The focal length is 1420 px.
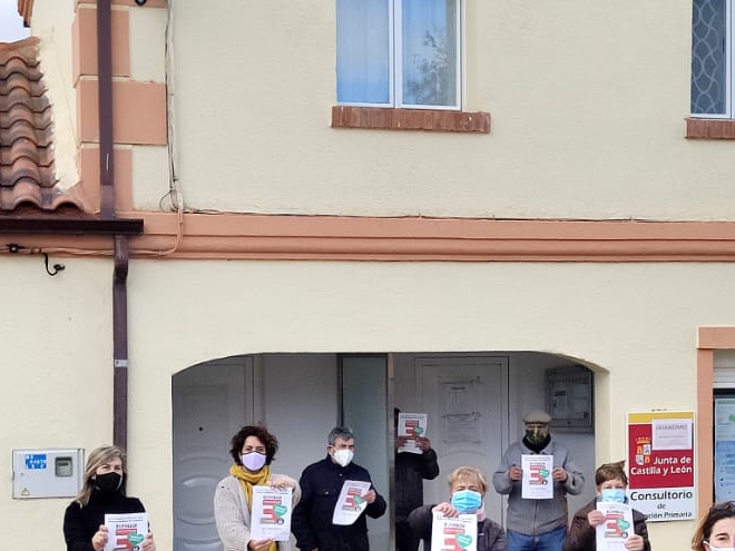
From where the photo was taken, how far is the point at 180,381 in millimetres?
11214

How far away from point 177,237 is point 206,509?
2910mm

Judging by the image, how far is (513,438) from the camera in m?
11.8

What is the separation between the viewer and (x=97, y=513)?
7.47 m

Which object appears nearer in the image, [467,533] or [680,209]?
[467,533]

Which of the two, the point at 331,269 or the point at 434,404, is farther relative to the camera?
the point at 434,404

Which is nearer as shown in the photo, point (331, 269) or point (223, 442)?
point (331, 269)

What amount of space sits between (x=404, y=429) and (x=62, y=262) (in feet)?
10.3

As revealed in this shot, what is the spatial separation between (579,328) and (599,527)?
243 cm

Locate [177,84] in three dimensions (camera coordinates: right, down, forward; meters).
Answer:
(-1.21, -1.22, 9.29)

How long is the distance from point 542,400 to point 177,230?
4059 mm

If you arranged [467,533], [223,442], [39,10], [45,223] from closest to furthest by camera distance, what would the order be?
[467,533]
[45,223]
[223,442]
[39,10]

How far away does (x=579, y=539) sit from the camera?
7.72 metres

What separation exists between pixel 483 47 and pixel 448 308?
1.80m

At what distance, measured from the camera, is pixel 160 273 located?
919 centimetres

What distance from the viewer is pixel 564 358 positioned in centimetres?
1160

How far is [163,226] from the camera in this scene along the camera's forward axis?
9160 millimetres

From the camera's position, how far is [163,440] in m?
9.14

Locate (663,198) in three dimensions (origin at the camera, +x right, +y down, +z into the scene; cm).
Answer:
(208, -54, 995)

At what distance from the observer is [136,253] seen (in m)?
9.12

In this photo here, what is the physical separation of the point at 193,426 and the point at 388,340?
239 cm

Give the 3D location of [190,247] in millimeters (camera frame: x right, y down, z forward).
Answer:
(-1125, -172, 9213)

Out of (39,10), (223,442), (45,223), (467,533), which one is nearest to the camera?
(467,533)
